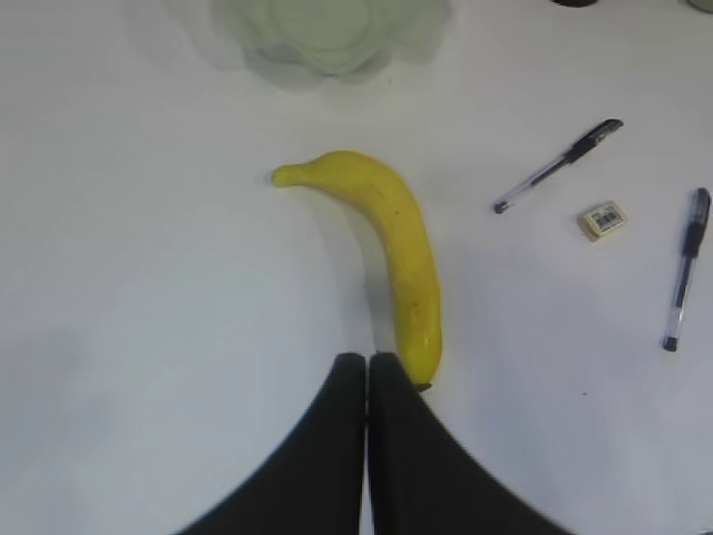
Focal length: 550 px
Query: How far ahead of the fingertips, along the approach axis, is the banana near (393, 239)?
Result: Roughly 265 mm ahead of the tips.
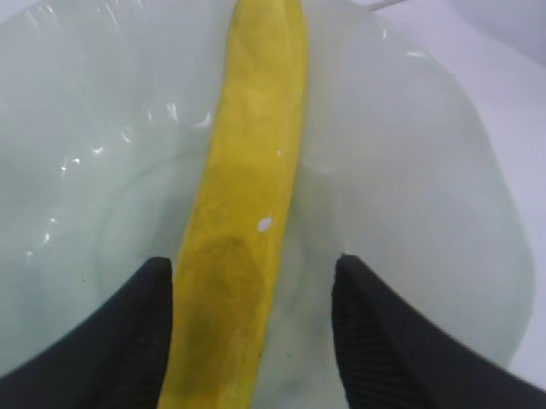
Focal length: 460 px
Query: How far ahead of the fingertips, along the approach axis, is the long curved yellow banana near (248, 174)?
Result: Roughly 57 mm ahead of the tips.
